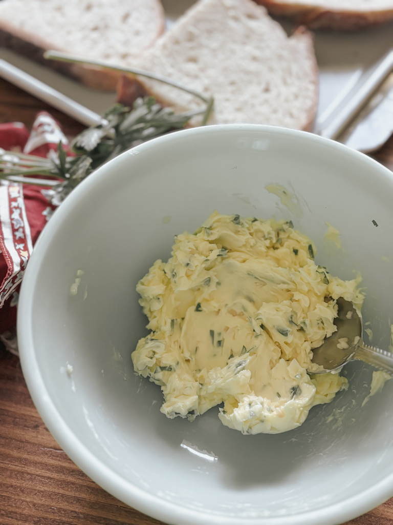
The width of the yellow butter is 9.5 cm.
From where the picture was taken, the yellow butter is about 30.7 cm away.
